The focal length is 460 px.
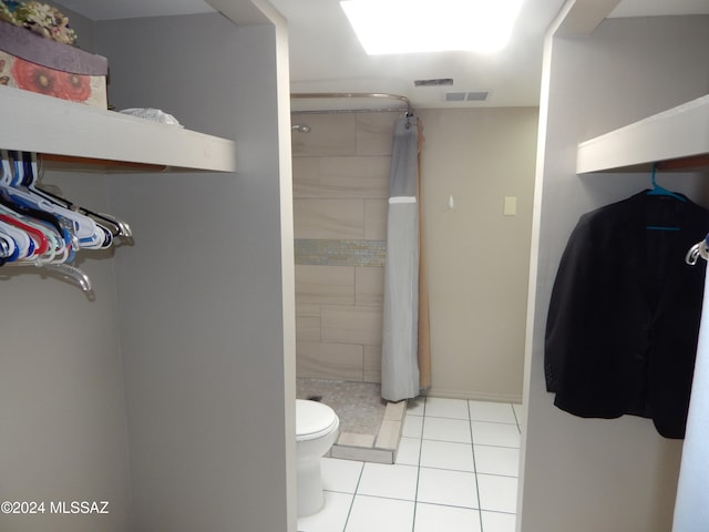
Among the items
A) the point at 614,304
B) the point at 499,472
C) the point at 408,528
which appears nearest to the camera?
the point at 614,304

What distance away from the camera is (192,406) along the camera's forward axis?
164cm

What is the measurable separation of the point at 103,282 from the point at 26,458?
562 mm

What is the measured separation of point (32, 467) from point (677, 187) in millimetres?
2116

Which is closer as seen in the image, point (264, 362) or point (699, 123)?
point (699, 123)

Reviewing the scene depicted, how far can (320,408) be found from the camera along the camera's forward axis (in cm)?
228

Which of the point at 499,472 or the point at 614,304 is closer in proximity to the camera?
the point at 614,304

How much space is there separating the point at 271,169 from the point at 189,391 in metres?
0.85

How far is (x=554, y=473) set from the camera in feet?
5.34

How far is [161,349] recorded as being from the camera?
1623 millimetres

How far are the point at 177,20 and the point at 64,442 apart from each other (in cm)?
136

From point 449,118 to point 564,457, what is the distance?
2144 mm

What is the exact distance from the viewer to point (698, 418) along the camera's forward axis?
2.56ft

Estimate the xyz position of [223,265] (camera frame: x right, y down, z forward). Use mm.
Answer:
(-440, -2, 1531)

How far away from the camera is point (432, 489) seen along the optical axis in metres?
2.37

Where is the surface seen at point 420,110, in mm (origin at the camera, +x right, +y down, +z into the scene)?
(435, -1027, 3012)

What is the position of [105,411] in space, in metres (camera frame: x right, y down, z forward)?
(-0.87, 0.51, 1.59)

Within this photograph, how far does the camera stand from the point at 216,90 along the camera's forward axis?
145 centimetres

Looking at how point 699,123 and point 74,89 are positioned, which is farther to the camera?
point 74,89

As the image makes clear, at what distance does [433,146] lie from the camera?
3041 millimetres

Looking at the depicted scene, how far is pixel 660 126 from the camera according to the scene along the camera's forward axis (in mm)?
887

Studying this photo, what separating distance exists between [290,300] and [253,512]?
2.58 feet

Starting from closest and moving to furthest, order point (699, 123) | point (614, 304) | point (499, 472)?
point (699, 123) < point (614, 304) < point (499, 472)
